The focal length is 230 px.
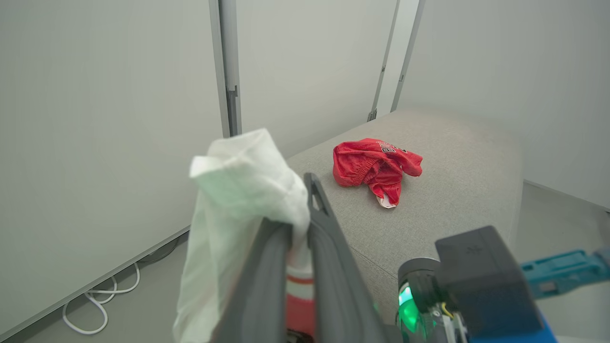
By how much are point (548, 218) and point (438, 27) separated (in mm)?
1042

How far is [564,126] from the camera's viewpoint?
0.989 metres

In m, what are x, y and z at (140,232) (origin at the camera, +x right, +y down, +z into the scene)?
(-0.461, 0.188, 0.636)

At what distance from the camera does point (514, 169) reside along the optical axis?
0.684 meters

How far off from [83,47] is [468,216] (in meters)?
0.820

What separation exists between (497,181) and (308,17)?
0.774 metres

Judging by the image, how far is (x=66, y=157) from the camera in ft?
1.473

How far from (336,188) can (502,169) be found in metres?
0.524

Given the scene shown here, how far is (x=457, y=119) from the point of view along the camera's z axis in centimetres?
102.8

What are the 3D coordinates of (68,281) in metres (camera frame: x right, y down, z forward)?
(-0.576, 0.282, 0.528)

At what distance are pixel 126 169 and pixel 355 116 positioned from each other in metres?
1.145

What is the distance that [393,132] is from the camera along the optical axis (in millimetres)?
803

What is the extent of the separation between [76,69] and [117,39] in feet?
0.312

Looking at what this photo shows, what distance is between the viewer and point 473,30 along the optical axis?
1.048 m

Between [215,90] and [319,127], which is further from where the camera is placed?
[319,127]

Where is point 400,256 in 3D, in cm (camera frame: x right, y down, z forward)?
(16.1, 15.5, 39.0)

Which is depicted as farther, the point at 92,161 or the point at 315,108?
the point at 315,108

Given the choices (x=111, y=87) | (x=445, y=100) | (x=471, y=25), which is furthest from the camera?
(x=445, y=100)

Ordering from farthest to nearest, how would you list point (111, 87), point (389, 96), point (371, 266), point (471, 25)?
point (389, 96)
point (471, 25)
point (111, 87)
point (371, 266)

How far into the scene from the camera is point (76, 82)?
42.0 cm

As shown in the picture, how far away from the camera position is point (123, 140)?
52.2 centimetres

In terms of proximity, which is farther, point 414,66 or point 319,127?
point 414,66

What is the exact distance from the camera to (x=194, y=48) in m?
0.568
